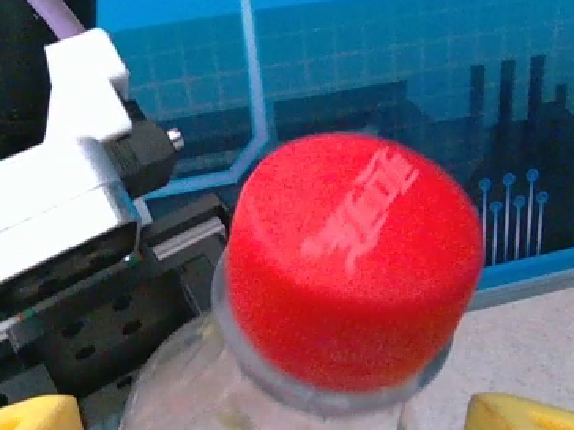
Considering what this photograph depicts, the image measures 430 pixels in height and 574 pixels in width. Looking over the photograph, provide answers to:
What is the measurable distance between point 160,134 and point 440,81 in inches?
27.96

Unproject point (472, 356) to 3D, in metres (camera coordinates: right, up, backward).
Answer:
(0.219, -0.168, -0.746)

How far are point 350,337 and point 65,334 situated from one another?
136mm

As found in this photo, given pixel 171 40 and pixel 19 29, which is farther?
pixel 171 40

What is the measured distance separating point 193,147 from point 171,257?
0.57m

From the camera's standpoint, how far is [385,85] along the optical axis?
0.78 m

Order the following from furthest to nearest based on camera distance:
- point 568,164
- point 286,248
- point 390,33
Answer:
point 568,164 > point 390,33 > point 286,248

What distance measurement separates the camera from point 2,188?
0.12m

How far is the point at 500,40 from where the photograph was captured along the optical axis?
0.79 meters

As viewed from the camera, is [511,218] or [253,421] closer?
[253,421]

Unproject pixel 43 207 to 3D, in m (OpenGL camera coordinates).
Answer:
(-0.050, 0.002, -0.125)

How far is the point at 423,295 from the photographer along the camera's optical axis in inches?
2.62

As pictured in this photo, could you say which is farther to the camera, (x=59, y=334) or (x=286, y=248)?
(x=59, y=334)

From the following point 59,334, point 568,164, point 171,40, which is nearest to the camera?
point 59,334

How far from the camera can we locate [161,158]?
0.14 meters

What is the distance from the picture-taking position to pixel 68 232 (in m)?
0.12

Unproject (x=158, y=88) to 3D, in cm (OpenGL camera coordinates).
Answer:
(-15.0, 14.7, -71.1)

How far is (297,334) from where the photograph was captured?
0.230ft

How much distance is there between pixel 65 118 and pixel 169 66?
0.59 metres

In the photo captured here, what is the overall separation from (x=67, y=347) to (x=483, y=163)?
76.4 centimetres

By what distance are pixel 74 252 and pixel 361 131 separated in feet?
2.27

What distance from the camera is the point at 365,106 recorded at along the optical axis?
0.78m

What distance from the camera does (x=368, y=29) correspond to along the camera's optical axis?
0.74 meters
